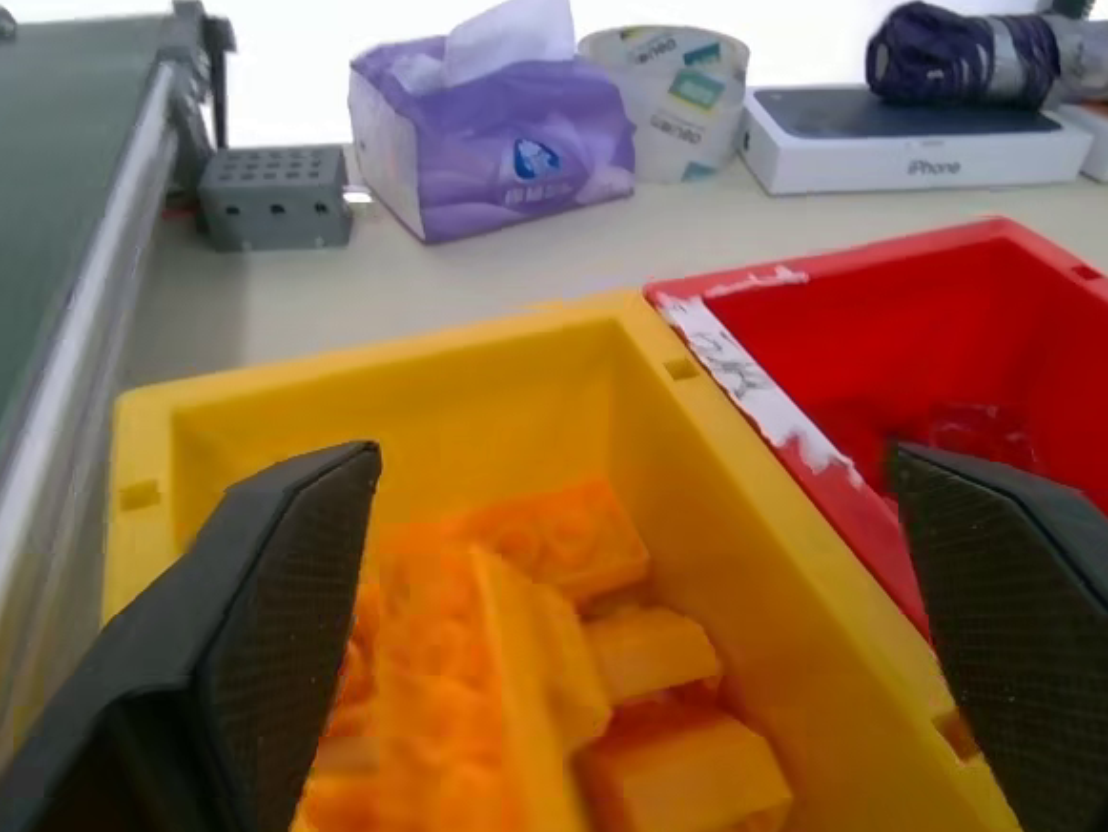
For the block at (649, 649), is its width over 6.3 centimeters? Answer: no
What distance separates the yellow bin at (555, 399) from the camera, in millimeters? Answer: 192 millimeters
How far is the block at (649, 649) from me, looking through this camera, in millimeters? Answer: 168 millimeters
